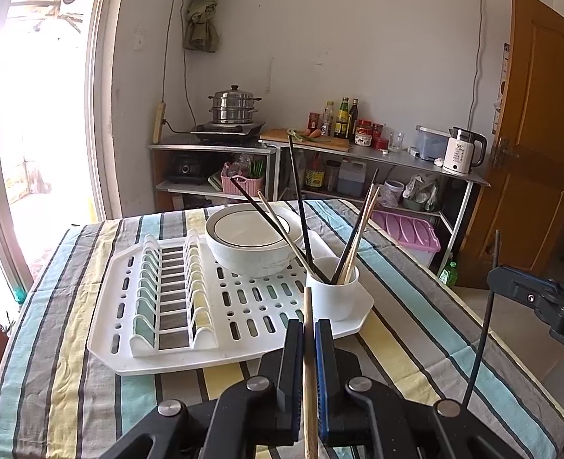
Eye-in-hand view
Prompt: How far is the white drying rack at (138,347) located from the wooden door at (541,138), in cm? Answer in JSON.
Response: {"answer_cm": 191.6}

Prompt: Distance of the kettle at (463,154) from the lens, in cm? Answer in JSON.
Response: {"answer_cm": 116.6}

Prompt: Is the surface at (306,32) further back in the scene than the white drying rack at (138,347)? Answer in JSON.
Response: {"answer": true}

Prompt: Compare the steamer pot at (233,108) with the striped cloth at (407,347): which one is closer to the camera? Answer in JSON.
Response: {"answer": "striped cloth"}

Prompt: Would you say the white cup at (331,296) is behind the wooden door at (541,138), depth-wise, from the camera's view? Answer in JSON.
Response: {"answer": false}

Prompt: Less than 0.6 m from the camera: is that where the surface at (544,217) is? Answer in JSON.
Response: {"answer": false}

